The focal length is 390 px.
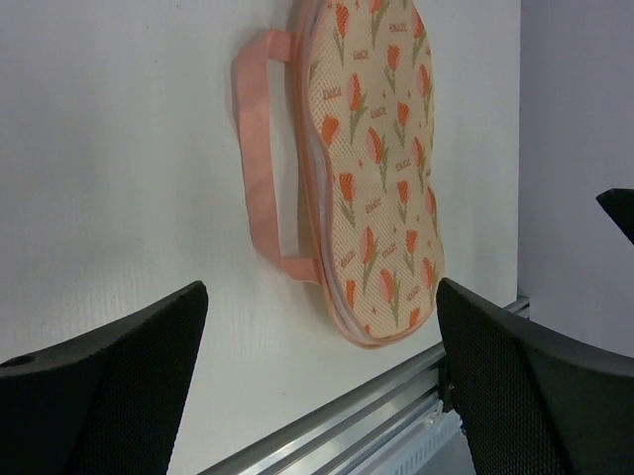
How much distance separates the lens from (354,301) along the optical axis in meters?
0.301

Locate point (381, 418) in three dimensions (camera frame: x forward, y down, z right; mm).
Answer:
(403, 187, 62)

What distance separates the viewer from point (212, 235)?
0.814 feet

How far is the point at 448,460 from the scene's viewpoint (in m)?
0.525

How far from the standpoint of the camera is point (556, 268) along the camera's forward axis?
2.450ft

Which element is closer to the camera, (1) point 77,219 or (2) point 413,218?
(1) point 77,219

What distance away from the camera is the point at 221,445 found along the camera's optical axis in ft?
0.856

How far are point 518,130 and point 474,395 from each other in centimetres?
69.0

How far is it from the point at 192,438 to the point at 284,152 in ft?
0.651

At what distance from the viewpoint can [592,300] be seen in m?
0.712

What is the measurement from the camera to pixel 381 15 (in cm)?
31.6

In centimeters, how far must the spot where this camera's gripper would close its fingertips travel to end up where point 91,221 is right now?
12.8

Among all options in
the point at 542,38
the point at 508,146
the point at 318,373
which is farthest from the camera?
the point at 542,38

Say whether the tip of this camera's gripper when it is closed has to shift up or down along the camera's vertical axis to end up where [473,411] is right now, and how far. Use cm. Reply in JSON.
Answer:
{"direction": "down", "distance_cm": 3.2}

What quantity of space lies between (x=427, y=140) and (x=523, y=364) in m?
0.345

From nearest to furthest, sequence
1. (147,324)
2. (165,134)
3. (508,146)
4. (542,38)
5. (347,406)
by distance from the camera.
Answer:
1. (147,324)
2. (165,134)
3. (347,406)
4. (508,146)
5. (542,38)

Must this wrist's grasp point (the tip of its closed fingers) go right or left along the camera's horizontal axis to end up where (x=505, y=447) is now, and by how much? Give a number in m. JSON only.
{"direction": "right", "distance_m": 0.046}

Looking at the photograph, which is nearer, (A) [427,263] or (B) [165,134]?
(B) [165,134]

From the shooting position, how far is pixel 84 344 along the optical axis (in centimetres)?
8.7

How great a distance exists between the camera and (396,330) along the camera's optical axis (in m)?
0.348

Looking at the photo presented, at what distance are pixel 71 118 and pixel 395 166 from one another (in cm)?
24.6

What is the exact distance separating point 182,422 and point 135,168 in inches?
6.13

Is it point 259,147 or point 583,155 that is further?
point 583,155

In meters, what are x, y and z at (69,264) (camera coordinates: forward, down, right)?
(0.190, 0.013, -0.125)

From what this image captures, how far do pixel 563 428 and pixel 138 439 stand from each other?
9.4cm

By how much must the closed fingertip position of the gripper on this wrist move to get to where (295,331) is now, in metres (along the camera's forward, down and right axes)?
(0.157, 0.054, -0.019)

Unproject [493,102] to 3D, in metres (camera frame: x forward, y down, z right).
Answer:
(0.593, -0.211, 0.264)
